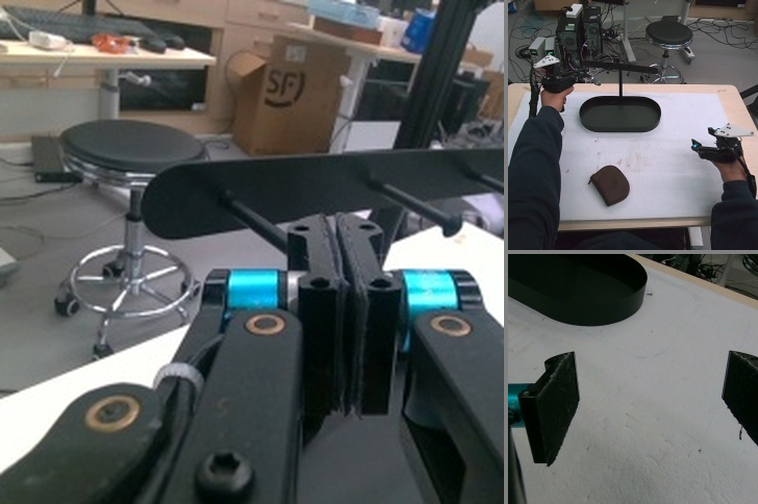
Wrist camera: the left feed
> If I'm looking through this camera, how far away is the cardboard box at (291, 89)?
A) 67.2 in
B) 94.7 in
B) 94.7 in
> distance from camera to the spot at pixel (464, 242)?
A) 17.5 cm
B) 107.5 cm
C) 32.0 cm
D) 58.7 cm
D) 58.7 cm
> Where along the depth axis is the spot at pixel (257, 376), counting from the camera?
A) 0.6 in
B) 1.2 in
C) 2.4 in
C) 2.4 in
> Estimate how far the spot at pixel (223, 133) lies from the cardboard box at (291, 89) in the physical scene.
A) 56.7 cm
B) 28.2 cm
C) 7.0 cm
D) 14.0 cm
A) 56.7 cm
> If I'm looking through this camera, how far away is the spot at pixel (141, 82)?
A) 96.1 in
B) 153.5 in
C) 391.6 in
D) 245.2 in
A) 96.1 in
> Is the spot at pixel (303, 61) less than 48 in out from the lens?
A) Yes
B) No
B) No
